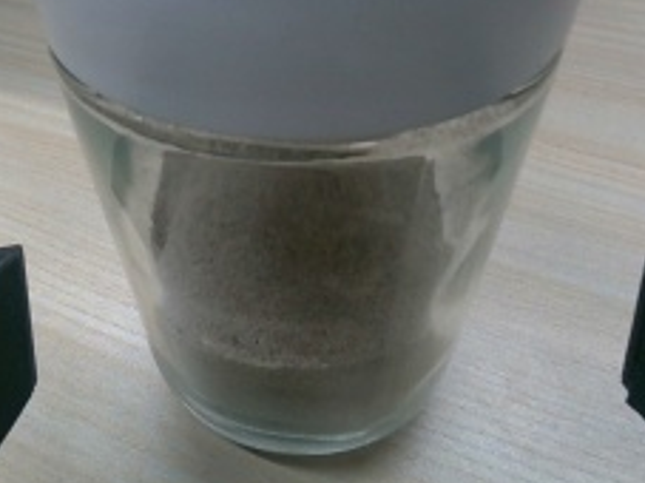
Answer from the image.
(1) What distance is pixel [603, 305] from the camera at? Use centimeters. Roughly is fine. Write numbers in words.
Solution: fifteen centimetres
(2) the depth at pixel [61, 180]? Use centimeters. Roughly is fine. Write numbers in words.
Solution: seventeen centimetres
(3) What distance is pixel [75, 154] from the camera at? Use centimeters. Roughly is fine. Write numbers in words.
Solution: eighteen centimetres
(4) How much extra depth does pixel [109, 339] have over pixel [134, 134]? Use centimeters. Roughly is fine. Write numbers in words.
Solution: seven centimetres
